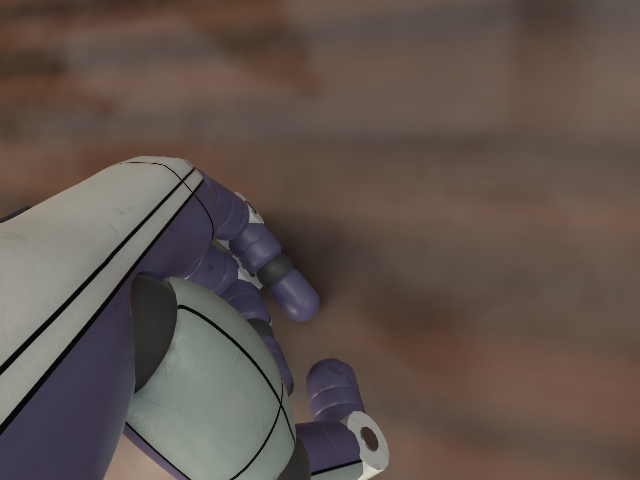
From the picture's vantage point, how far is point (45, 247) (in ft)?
0.225

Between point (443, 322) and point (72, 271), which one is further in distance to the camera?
point (443, 322)

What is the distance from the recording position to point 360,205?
17.4 cm

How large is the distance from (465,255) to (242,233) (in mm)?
78

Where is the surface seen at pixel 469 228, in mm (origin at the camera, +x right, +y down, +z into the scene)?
(51, -4, 158)

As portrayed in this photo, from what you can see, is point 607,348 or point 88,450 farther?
point 607,348

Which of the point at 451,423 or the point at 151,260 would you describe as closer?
the point at 151,260

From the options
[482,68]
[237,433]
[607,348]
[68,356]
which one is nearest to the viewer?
[68,356]

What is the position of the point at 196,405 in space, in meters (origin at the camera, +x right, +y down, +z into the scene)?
(-0.021, 0.028, 0.080)

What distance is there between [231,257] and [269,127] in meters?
0.059

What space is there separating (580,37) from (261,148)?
11.9 cm

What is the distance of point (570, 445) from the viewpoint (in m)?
0.142

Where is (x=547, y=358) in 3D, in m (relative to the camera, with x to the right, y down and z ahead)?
(0.071, 0.037, 0.146)

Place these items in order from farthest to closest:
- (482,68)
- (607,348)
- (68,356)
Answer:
(482,68) → (607,348) → (68,356)

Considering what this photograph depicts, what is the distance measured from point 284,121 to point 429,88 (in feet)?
0.191

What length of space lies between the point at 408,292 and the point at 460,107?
2.65 inches

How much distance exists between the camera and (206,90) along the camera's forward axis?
206 mm

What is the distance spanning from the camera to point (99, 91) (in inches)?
9.07

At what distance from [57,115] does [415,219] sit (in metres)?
0.193

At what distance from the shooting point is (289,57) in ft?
0.627

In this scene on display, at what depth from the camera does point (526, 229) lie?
0.152 m

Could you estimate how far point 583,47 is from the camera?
0.492 feet

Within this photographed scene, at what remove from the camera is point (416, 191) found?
166 millimetres
